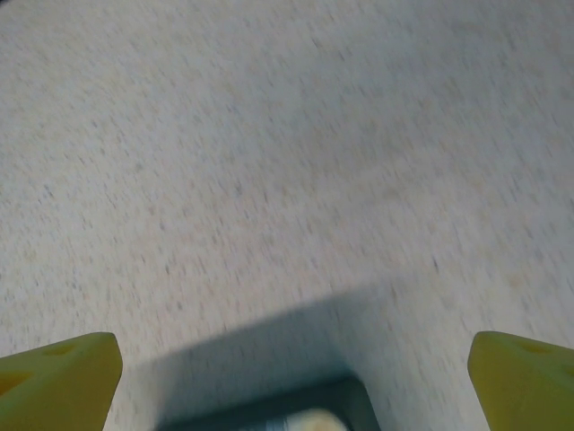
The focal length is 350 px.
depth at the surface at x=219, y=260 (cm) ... 27.3
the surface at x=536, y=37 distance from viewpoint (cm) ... 23.2
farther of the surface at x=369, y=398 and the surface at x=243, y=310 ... surface at x=243, y=310
